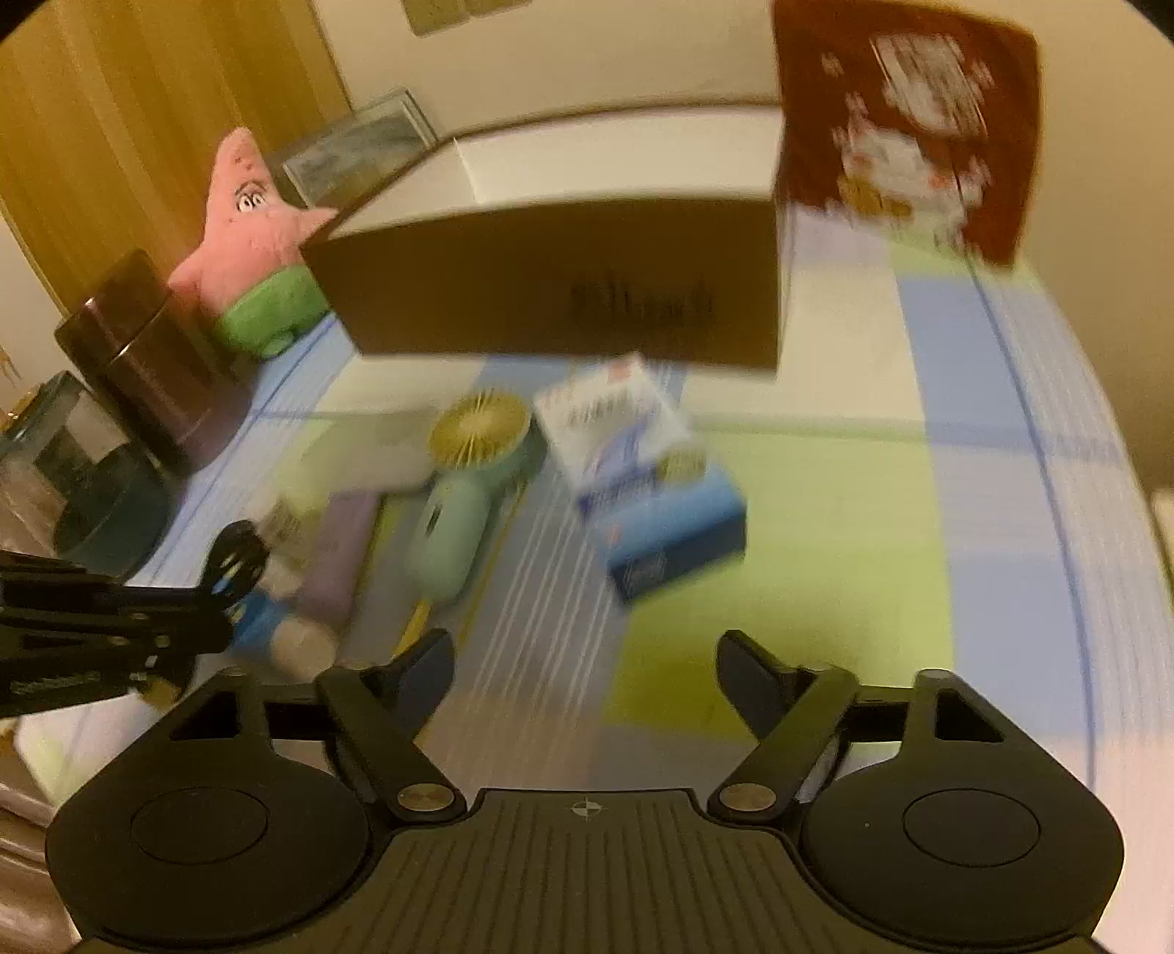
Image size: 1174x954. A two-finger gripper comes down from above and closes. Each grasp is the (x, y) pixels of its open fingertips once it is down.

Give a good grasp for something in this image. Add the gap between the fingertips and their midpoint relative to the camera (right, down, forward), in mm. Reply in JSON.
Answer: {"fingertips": [[550, 511], [712, 447]], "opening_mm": 89, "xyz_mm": [24, -14, 274]}

